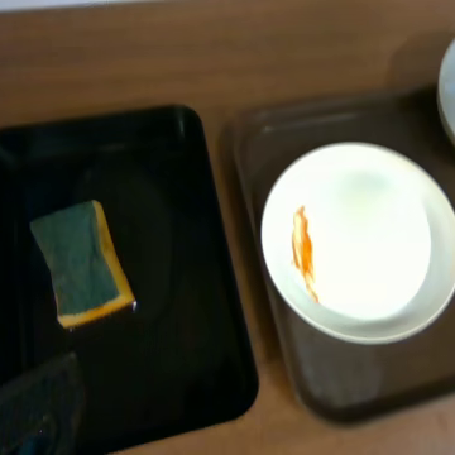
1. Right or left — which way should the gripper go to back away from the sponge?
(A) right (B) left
A
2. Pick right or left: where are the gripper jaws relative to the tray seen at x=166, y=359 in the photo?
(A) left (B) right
B
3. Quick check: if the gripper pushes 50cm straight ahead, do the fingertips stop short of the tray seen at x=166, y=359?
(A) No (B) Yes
A
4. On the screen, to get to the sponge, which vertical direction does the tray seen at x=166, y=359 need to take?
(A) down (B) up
B
